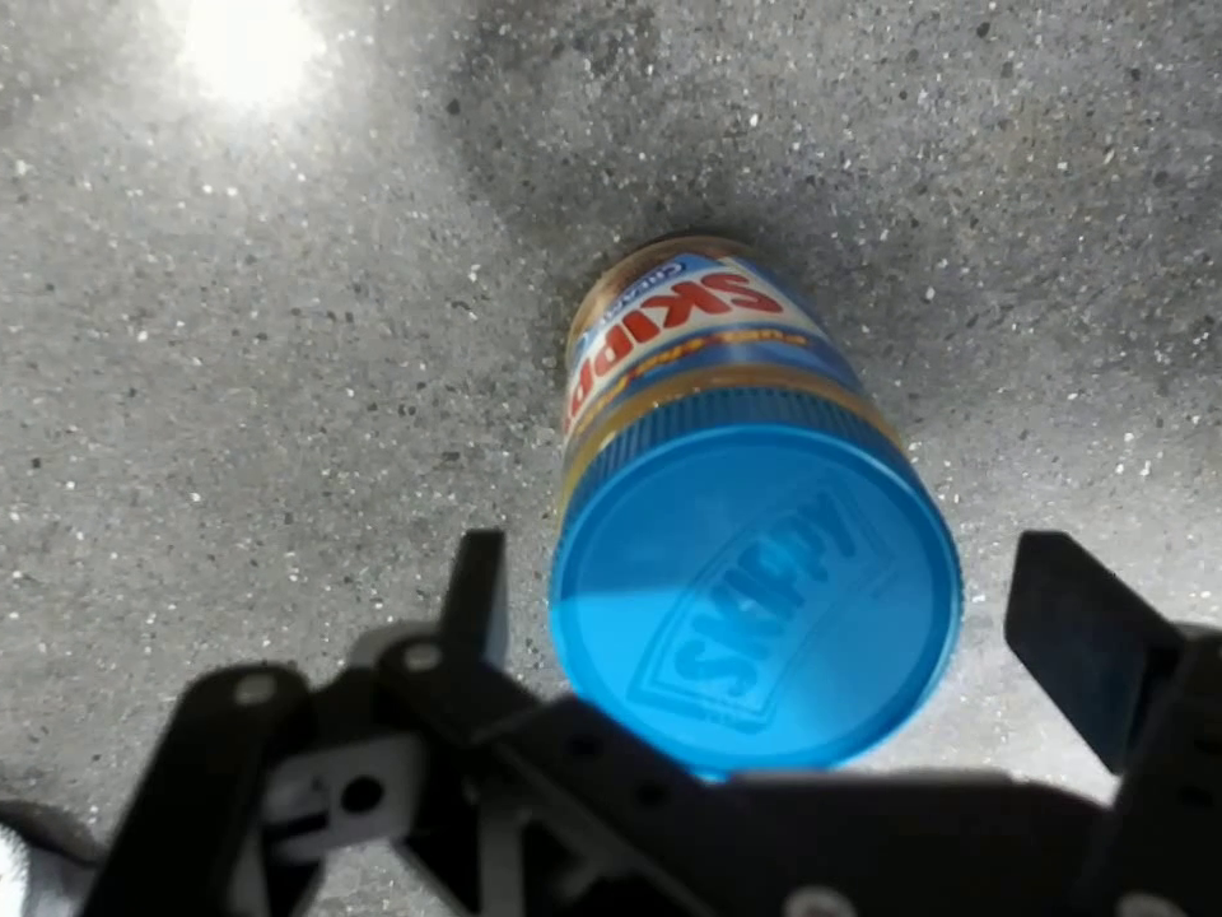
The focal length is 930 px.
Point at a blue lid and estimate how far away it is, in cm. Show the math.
Position in the image: (756, 583)
Edge pixels: (587, 470), (928, 693)
Size in the image = √((928 − 587)² + (693 − 470)²) = 407 px
Actual size ≈ 7.3 cm
Depth = focal length × actual size / size in the image = 930 × 7.3 / 407 = 16.7 cm
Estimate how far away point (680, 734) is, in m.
0.175
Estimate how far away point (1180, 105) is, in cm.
25.8
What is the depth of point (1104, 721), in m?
0.131
